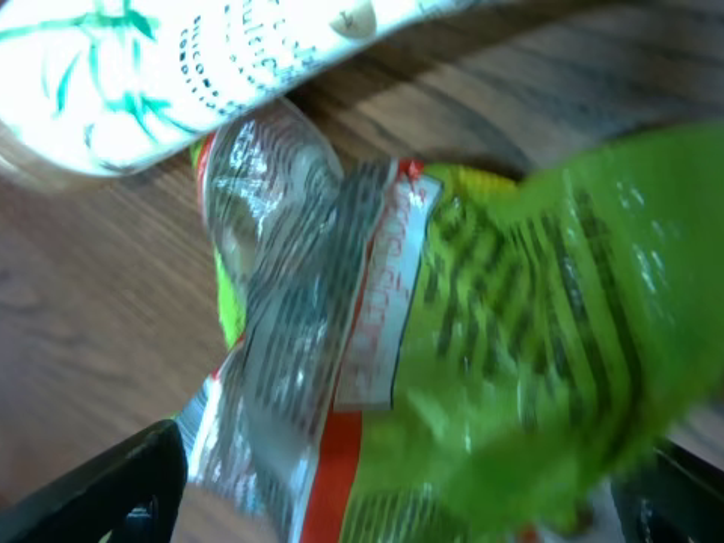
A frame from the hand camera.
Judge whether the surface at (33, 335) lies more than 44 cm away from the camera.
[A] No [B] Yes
[A]
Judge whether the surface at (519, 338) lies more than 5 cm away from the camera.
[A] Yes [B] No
[A]
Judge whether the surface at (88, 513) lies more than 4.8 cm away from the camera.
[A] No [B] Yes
[B]
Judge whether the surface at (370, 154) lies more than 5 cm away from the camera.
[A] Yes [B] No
[A]
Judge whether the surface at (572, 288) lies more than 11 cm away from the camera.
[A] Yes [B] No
[B]
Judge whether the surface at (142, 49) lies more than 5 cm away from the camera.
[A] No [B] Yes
[B]
